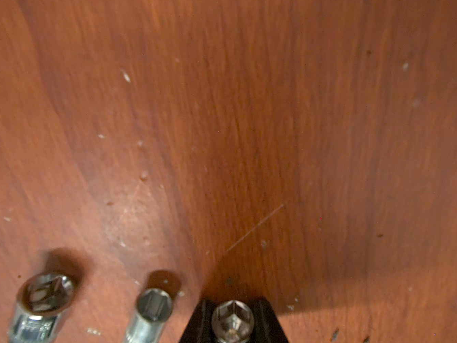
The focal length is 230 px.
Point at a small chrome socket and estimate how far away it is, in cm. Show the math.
Pixel: (153, 306)
Edge pixels: (130, 320), (161, 331)
Apparent span = √((161 - 130)² + (331 - 320)²) = 33 px
Actual span ≈ 1.1 cm
Distance from the camera = focal length · actual span / apparent span = 230 · 1.1 / 33 = 7.7 cm
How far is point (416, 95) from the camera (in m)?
0.06
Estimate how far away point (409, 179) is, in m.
0.07
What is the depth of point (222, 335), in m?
0.08
